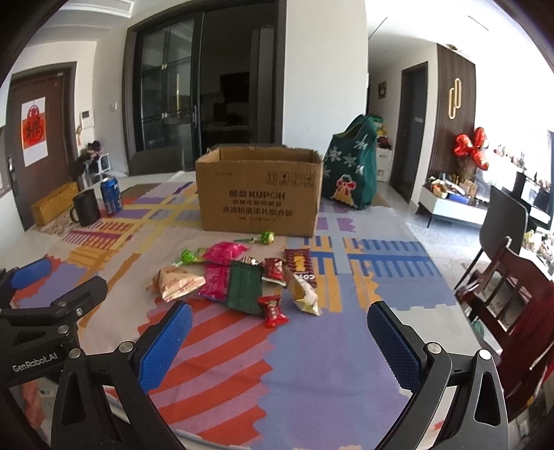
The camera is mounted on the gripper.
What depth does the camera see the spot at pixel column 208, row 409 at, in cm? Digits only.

15.2

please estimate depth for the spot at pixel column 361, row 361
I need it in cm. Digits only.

20.4

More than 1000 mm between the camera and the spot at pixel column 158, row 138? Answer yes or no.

Yes

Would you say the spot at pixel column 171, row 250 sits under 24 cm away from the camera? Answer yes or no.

No

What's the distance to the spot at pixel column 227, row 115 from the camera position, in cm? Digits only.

257.0

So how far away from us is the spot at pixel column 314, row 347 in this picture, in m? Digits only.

0.224

